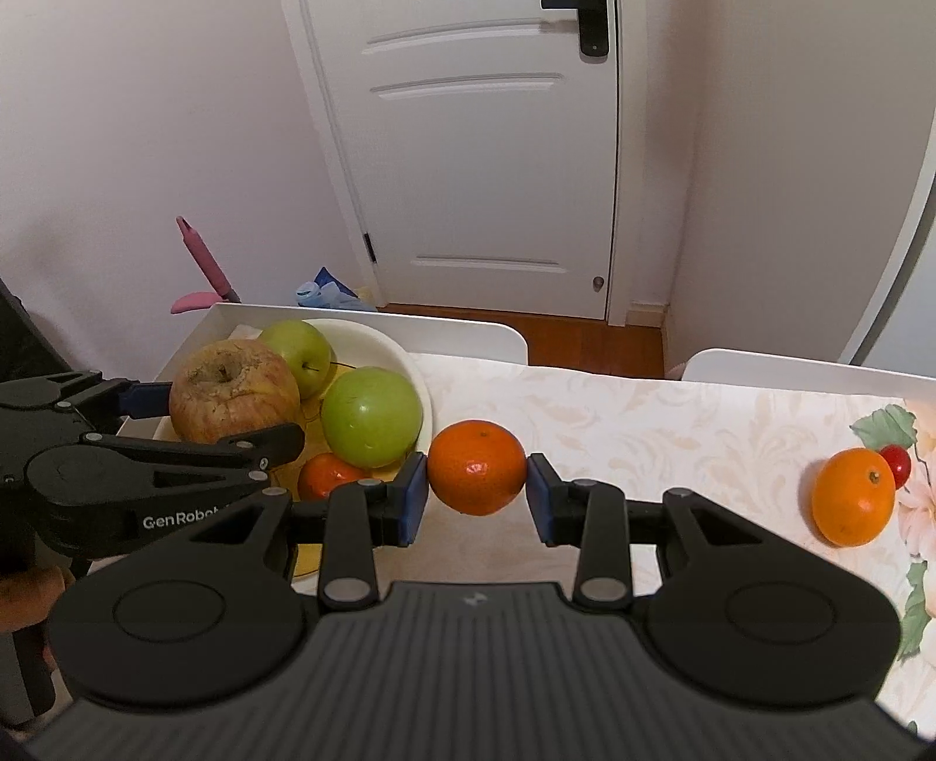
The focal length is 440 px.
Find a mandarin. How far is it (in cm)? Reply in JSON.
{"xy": [477, 468], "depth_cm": 13.3}
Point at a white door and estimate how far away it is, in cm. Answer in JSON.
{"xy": [491, 146], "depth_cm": 104.7}
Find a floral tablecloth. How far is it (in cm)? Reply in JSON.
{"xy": [672, 422], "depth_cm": 25.4}
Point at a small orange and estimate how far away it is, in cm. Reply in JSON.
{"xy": [325, 475], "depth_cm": 21.6}
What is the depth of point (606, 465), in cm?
24.2
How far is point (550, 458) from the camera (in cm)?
24.9
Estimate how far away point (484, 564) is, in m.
0.212
